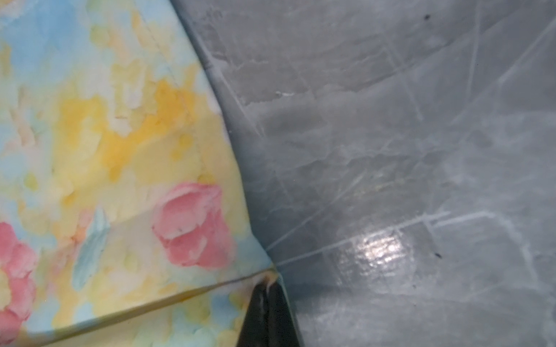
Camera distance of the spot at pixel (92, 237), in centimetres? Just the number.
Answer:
10
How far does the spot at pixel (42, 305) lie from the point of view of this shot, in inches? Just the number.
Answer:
4
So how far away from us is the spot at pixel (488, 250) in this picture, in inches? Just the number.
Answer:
4
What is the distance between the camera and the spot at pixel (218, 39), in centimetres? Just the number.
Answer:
9
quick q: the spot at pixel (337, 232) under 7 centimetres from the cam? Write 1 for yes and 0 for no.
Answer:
0
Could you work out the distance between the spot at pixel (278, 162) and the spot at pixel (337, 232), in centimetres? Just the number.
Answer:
3
